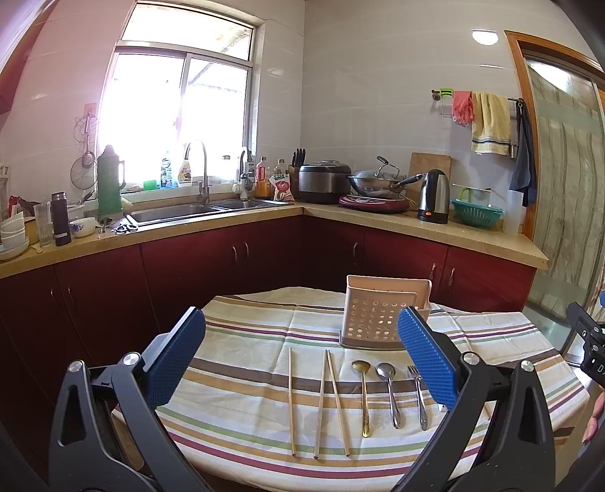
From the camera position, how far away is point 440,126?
3.478 ft

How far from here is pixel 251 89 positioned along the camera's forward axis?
145.6cm

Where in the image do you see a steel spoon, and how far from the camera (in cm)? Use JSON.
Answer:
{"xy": [390, 394], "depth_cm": 31.9}

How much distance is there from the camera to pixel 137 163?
3.413 feet

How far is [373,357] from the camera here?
1.375ft

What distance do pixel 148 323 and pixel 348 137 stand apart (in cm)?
160.3

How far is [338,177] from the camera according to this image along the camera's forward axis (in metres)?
1.231

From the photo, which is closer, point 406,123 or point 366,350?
point 366,350

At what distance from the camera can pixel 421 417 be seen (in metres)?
0.259

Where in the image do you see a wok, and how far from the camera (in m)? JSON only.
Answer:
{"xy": [378, 182], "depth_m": 1.061}

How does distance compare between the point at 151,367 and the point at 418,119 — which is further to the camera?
the point at 418,119

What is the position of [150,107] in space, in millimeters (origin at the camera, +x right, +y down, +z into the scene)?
(-921, -829, 1008)

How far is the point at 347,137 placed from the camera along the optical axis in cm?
151.6

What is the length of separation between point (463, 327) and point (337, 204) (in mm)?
905

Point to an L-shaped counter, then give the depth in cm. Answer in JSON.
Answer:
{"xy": [378, 223], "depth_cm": 89.1}

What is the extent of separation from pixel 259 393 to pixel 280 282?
818mm

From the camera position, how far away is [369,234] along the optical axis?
3.077 feet

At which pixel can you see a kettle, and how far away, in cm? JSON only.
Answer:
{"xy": [434, 197], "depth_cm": 85.0}

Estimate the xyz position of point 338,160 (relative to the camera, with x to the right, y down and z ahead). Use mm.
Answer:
(262, -612, 1610)

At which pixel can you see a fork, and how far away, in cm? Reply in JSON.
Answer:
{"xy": [419, 397], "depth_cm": 30.1}

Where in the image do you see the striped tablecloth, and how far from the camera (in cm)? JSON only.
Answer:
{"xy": [246, 379], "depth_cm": 35.8}

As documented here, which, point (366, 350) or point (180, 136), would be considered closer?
point (366, 350)

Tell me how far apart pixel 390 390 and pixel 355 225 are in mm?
737
